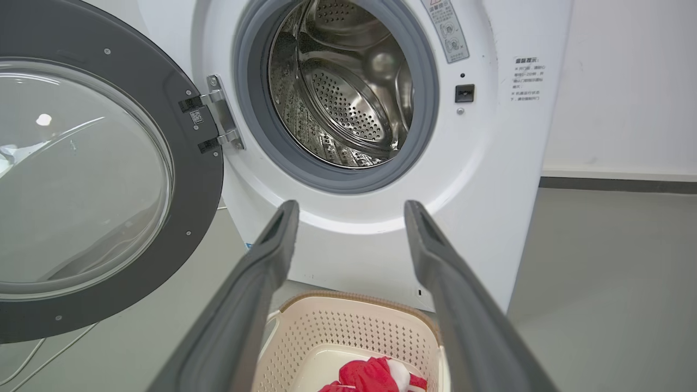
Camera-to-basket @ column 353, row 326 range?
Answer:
About 54.7 cm.
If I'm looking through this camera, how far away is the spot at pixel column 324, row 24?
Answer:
About 71.7 cm.
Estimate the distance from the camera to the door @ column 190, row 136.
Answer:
About 45.5 cm.
